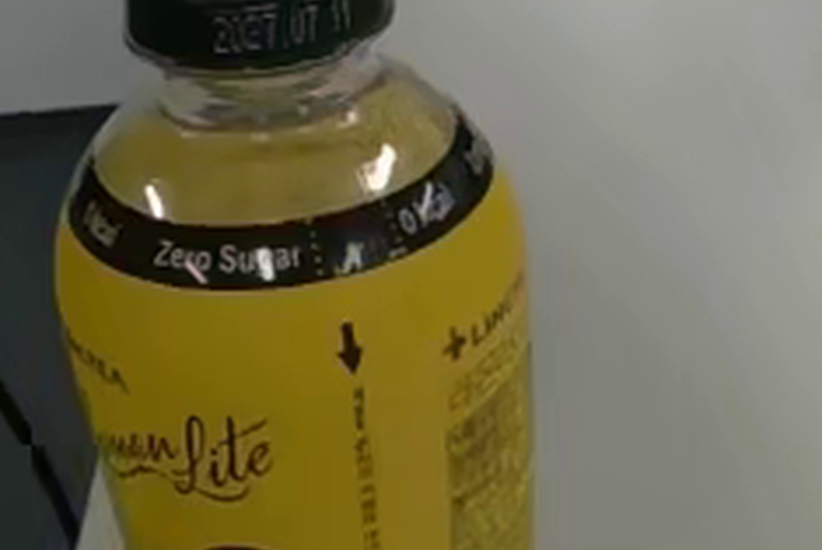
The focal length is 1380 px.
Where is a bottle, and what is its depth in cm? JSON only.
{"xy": [302, 485], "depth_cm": 16.5}
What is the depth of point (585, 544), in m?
0.337
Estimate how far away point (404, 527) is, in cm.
17.3
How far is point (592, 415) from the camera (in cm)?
37.8
